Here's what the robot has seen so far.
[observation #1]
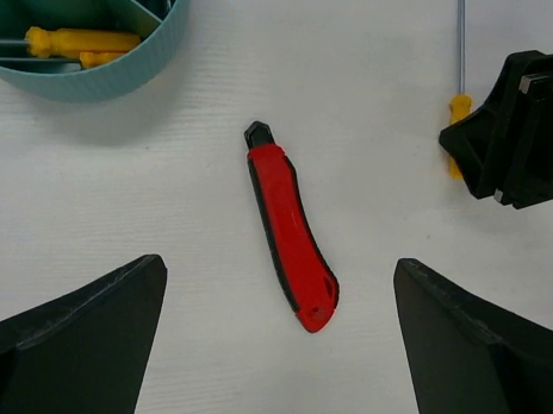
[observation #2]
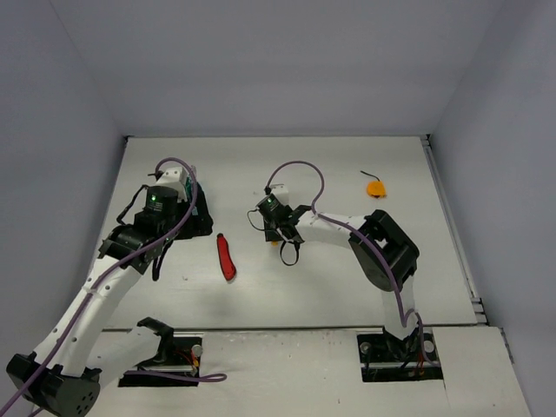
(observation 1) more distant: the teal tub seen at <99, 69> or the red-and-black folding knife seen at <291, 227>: red-and-black folding knife
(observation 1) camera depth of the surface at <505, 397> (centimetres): 7.0
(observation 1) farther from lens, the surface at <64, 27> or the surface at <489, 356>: surface at <64, 27>
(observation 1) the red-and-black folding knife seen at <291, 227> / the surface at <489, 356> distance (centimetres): 26.1
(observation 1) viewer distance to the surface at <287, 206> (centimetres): 33.6
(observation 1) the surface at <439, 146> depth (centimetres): 37.7
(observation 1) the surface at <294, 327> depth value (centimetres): 35.6
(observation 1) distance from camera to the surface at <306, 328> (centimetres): 33.9
